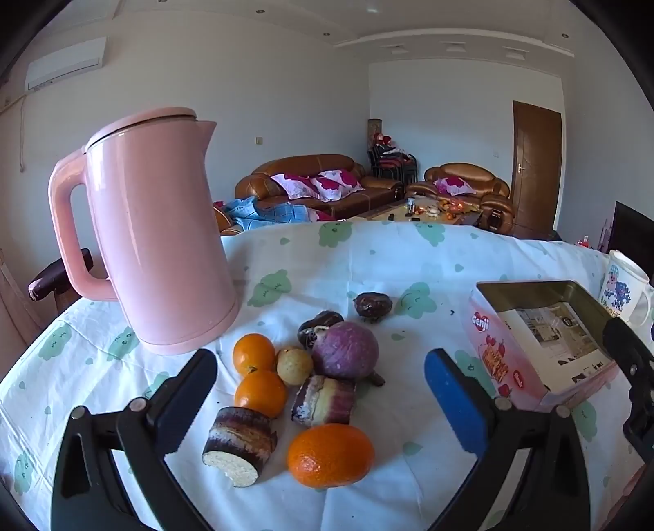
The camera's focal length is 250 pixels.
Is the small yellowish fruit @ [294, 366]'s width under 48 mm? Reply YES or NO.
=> YES.
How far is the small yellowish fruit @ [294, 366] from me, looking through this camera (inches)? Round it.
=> 6
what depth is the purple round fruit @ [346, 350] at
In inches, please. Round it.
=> 6
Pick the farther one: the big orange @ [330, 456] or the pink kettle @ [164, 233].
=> pink kettle
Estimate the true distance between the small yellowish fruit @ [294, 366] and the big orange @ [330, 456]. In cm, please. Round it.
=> 7
